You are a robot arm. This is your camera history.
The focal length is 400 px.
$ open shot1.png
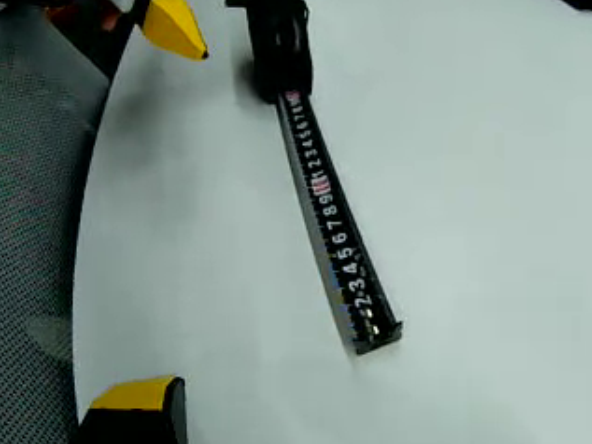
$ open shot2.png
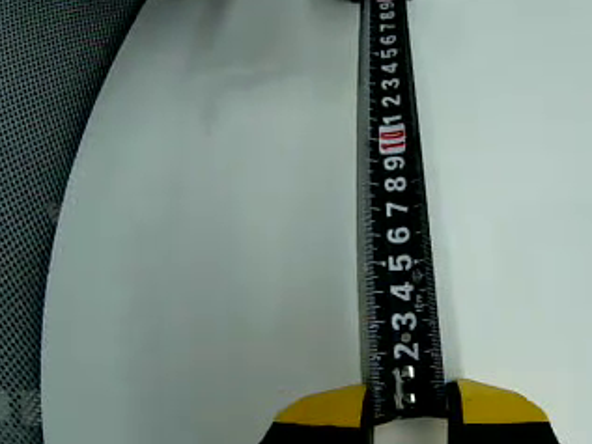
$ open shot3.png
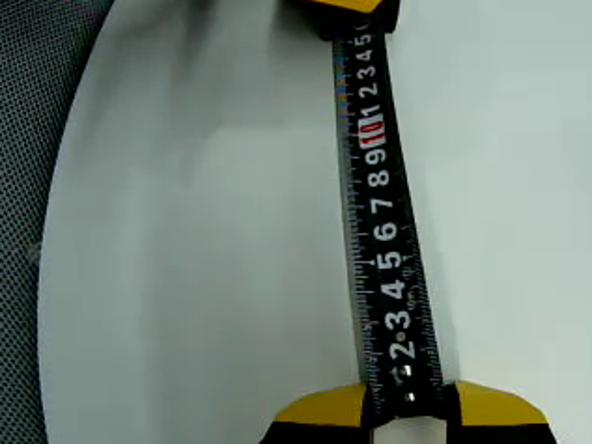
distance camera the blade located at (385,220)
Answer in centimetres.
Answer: 12
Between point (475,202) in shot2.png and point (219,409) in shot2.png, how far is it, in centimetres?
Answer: 13
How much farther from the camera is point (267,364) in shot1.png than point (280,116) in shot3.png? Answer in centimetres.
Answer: 3
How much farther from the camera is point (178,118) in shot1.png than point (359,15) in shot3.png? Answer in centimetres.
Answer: 15
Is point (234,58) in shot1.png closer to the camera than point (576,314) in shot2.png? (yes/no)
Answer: no
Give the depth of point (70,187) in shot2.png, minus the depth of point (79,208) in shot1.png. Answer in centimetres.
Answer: -12
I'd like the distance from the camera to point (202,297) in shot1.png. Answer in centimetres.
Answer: 22
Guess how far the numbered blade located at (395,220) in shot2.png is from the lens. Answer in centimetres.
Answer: 12
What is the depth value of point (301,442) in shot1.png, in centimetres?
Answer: 17
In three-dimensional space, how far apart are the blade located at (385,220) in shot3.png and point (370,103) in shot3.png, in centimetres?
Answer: 5
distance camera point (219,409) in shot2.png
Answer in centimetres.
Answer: 14
